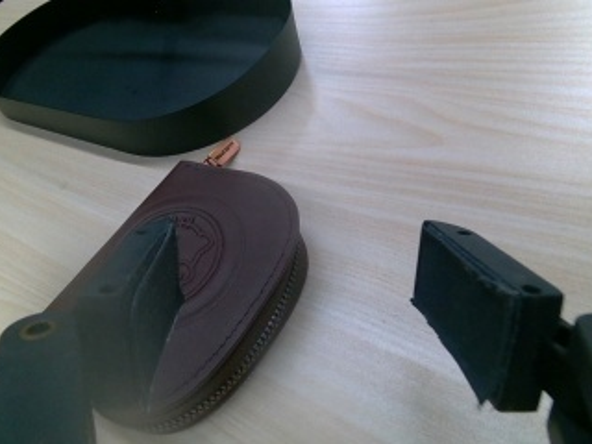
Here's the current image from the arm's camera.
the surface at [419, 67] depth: 9.1 inches
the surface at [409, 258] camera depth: 6.6 inches
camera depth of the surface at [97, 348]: 2.7 inches
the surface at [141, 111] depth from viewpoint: 10.6 inches
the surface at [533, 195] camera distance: 6.8 inches
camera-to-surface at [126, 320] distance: 2.7 inches
